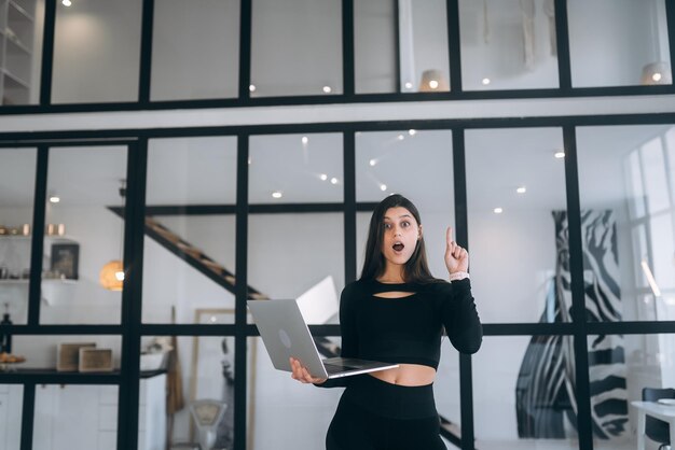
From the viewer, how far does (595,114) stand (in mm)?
3221

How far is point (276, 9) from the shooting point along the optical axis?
3.45 metres

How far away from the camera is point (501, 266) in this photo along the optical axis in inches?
124

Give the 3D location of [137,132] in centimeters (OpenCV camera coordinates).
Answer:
(-111, -51, 342)

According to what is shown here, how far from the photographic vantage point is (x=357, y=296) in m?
2.19

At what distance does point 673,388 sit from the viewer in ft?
9.95

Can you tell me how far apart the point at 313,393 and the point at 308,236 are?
82 cm

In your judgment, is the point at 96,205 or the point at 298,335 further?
the point at 96,205

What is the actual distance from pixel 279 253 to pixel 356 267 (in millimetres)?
415

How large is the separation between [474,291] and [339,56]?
1463mm

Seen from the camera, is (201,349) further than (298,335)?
Yes

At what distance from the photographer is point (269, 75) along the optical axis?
3.39 metres

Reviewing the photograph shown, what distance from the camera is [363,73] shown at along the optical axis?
11.0 ft

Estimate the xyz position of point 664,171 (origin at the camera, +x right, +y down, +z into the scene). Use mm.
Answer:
(1679, -274, 3164)

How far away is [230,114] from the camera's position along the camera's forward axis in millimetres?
3355

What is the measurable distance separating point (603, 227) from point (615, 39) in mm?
1021

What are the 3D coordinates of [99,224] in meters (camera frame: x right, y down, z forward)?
(-1.31, 0.00, 3.39)

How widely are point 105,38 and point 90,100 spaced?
376 millimetres

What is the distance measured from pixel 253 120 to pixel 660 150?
2.14m

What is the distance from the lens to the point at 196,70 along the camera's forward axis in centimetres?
345
